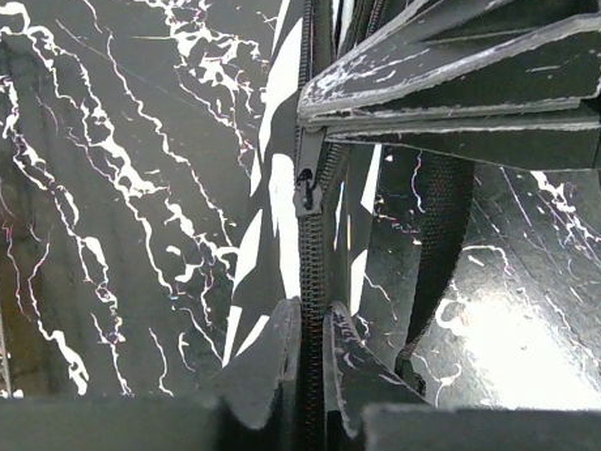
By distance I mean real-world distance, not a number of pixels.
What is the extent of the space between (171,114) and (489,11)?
304 mm

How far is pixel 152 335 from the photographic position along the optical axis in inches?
14.24

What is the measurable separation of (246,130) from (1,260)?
0.721 ft

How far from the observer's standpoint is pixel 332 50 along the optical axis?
0.166 metres

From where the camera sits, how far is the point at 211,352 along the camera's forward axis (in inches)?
13.75

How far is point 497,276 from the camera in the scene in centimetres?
31.6

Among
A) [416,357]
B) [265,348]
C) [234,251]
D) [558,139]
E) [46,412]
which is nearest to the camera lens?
[46,412]

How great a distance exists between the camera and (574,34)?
108mm

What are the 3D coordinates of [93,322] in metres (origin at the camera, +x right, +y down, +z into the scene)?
(-0.152, 0.071, 0.375)

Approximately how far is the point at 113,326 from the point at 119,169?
11.9 centimetres

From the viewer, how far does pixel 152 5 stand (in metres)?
0.419

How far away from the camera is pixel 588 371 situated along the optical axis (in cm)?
29.2

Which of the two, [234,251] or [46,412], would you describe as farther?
[234,251]

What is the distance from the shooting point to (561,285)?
305 mm

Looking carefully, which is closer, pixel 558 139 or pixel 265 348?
pixel 265 348

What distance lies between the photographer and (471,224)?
327 millimetres

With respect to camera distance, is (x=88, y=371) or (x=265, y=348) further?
(x=88, y=371)

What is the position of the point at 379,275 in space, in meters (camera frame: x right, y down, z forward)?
(0.052, 0.033, 0.333)

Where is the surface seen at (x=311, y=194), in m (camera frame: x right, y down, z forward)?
(0.003, -0.009, 0.149)

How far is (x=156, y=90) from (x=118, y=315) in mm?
174

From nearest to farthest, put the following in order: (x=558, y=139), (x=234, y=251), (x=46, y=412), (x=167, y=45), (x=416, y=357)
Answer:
1. (x=46, y=412)
2. (x=558, y=139)
3. (x=416, y=357)
4. (x=234, y=251)
5. (x=167, y=45)

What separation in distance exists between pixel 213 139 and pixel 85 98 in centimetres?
11.9

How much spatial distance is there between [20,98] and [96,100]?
0.237ft
